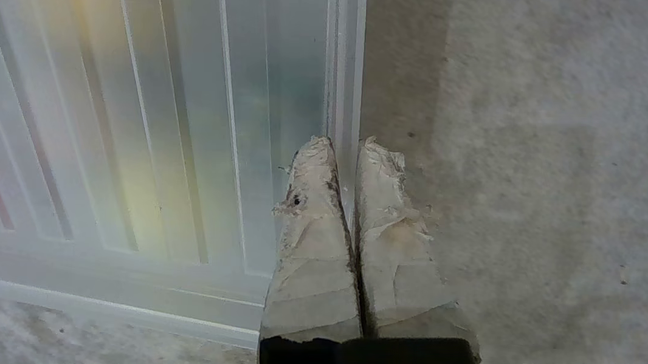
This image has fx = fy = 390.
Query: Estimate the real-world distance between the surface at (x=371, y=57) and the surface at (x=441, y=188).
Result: 8.4 cm
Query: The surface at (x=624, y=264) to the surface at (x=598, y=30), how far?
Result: 13.4 cm
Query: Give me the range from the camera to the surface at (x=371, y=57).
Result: 20.6 cm
